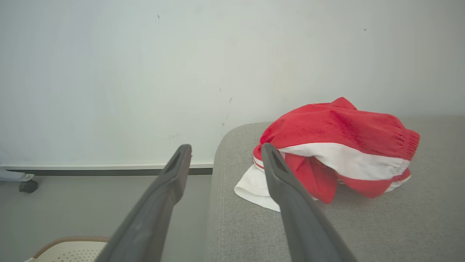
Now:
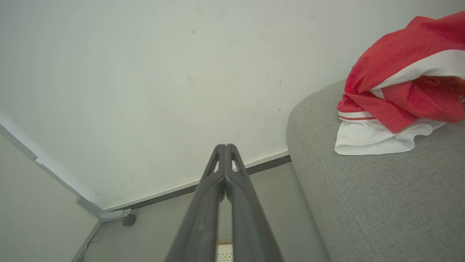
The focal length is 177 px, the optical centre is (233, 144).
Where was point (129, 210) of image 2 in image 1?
[31, 175]
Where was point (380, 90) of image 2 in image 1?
[284, 153]
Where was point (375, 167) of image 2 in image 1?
[255, 218]
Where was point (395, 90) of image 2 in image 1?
[292, 158]
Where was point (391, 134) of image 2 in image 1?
hidden
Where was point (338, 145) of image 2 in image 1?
[237, 186]
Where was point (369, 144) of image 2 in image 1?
[261, 194]
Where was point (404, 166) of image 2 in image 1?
[275, 226]
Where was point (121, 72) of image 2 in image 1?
[62, 22]
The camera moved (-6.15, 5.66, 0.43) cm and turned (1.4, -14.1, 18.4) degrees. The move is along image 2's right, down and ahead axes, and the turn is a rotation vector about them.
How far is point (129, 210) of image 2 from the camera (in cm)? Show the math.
Same point in image 1: (31, 175)
Lens distortion: too large to triangulate
Depth ≈ 89.8 cm
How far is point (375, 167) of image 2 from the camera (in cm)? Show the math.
Same point in image 1: (255, 218)
Lens distortion: small
Corrected for the turn = (255, 218) rotated by (-1.4, 14.1, -18.4) degrees = (327, 210)
Disparity in x = 327 − 375 = -48 px
Pixels from centre = 327 − 233 = 94 px
Depth = (focal length × move right − pixels from centre × move ahead) ÷ disparity = (177 × (-6.15) − 94 × 0.43) ÷ (-48) = (-1088.55 − 40.42) ÷ (-48) = -1128.97 ÷ (-48) = 23.5 cm
